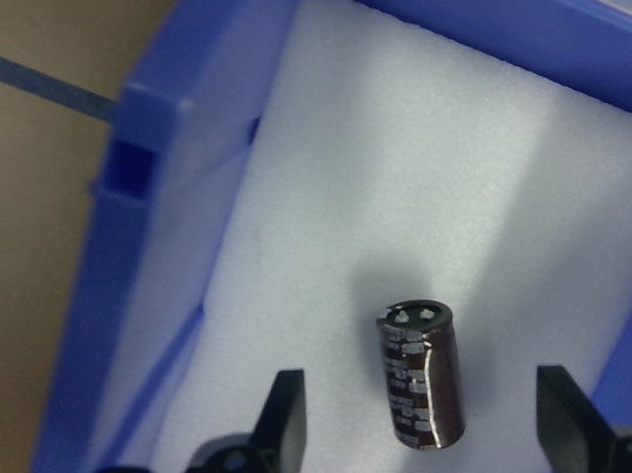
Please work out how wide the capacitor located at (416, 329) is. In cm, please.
3.0

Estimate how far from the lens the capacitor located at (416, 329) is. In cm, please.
21.7

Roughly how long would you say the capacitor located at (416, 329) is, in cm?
6.1

